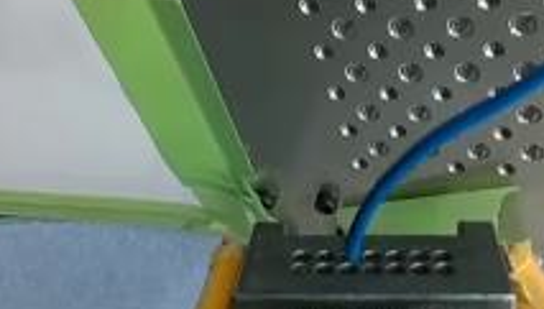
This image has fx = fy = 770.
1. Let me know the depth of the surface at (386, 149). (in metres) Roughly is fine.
~0.31 metres
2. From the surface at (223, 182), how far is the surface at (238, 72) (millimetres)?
~77 millimetres
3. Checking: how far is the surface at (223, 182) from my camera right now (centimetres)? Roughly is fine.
~36 centimetres
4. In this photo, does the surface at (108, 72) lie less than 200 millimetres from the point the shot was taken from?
no
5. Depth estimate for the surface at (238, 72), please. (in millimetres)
~302 millimetres
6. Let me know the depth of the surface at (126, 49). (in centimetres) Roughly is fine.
~31 centimetres
